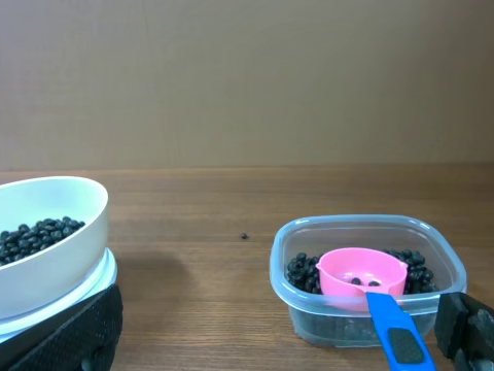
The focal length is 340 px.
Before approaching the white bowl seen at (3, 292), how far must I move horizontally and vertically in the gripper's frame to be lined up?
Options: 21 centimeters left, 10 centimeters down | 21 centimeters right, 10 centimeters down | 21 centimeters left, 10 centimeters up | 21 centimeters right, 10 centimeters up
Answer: 21 centimeters left, 10 centimeters down
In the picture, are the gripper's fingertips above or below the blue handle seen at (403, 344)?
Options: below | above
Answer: above
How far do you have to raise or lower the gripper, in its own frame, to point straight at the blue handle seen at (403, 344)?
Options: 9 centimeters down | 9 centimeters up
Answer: 9 centimeters down
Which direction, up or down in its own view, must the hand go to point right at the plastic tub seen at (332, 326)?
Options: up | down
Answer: down
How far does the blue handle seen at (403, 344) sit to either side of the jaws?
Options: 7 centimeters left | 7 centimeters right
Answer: 7 centimeters right
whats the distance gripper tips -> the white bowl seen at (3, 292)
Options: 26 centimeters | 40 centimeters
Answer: 26 centimeters
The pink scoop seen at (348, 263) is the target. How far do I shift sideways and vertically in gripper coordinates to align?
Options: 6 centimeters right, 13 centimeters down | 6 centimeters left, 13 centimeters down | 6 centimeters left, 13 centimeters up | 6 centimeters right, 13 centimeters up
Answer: 6 centimeters right, 13 centimeters down
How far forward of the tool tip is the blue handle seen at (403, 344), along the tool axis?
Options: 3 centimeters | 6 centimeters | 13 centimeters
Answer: 6 centimeters
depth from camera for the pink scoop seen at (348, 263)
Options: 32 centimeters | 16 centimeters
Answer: 32 centimeters
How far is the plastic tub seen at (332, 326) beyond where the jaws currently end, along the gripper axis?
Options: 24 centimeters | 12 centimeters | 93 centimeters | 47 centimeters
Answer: 12 centimeters
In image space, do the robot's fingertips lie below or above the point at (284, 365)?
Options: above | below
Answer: above
